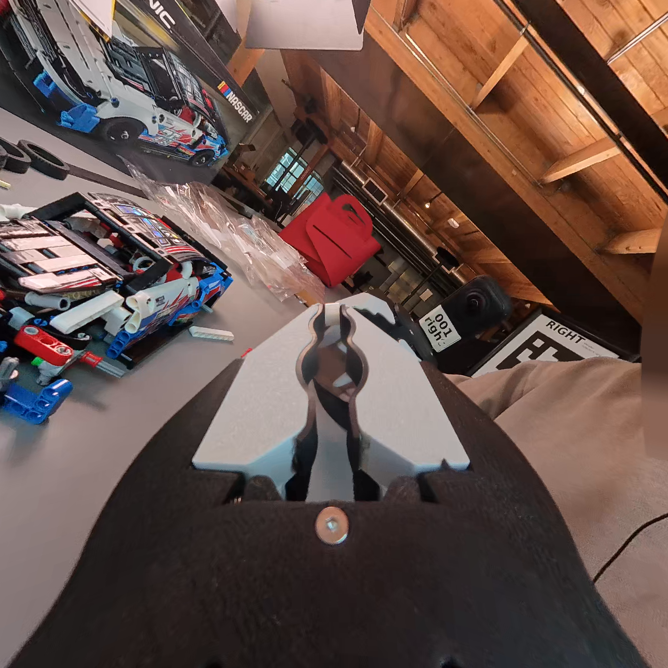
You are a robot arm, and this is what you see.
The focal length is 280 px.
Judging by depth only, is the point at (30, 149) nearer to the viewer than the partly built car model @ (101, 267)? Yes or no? no
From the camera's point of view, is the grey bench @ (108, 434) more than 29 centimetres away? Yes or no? no
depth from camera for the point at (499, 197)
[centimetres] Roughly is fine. 377 centimetres
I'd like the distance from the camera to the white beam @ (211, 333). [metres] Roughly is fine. 0.29 metres
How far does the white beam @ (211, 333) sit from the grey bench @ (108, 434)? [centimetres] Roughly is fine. 15 centimetres
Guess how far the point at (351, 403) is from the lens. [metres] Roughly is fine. 0.08 metres
